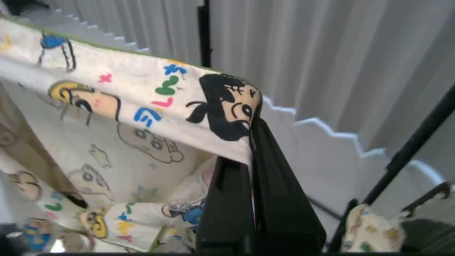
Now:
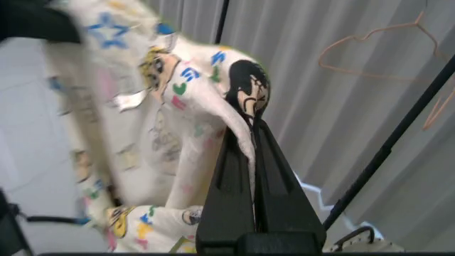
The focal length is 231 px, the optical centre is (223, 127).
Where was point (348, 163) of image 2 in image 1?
[389, 101]
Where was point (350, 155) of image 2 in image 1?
[390, 91]
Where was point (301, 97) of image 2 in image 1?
[317, 37]
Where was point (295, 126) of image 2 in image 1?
[317, 73]
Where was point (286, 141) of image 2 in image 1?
[310, 92]
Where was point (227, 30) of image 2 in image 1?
out of view
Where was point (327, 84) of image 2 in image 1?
[348, 13]
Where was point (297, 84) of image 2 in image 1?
[310, 23]
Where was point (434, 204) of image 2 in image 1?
out of view
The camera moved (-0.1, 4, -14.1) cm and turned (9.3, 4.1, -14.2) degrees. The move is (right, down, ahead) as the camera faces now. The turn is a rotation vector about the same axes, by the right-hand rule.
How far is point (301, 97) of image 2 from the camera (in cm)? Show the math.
Match in image 1: (317, 37)
Lens distortion: small
Without the rotation = (317, 37) rotated by (-9.3, -4.1, 14.2) degrees = (308, 101)
Parallax in x = 308 − 301 = 7 px, too small to triangulate
Estimated depth ≈ 136.7 cm
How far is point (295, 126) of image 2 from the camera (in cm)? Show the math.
Match in image 1: (317, 73)
Lens distortion: small
Without the rotation = (317, 73) rotated by (-9.3, -4.1, 14.2) degrees = (302, 133)
Parallax in x = 302 − 295 = 7 px, too small to triangulate
Estimated depth ≈ 144.2 cm
